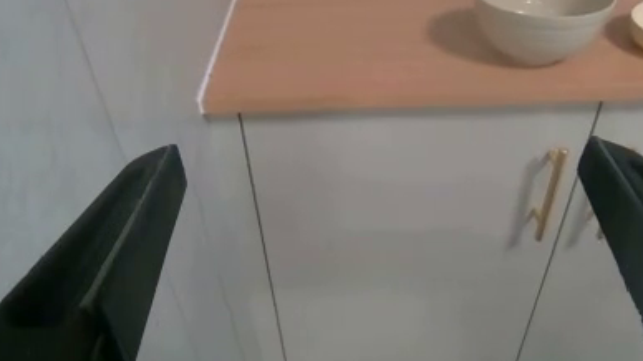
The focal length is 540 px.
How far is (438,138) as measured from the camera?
0.600 meters

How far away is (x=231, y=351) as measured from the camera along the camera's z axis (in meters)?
0.676

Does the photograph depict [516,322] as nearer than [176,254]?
No

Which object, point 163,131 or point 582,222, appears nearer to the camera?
point 163,131

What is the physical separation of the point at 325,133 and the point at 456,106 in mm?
143

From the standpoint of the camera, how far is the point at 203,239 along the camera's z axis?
0.561 meters

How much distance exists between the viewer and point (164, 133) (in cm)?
45.6

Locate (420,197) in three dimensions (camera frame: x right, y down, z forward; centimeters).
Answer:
(12.2, 2.1, 66.4)

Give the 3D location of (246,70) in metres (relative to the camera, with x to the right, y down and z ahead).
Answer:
(-0.080, -0.118, 0.582)

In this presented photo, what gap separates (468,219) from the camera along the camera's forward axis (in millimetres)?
691

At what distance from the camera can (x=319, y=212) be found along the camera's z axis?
67.6 centimetres

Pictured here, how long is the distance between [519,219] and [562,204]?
5.6 cm

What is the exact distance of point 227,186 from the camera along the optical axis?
64.0 cm

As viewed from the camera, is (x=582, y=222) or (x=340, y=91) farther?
(x=582, y=222)

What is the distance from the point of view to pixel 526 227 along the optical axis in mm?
703

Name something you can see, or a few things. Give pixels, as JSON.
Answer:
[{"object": "cream bowl", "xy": [542, 14]}]

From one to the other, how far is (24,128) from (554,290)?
74.4cm

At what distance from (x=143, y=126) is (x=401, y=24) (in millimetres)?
370
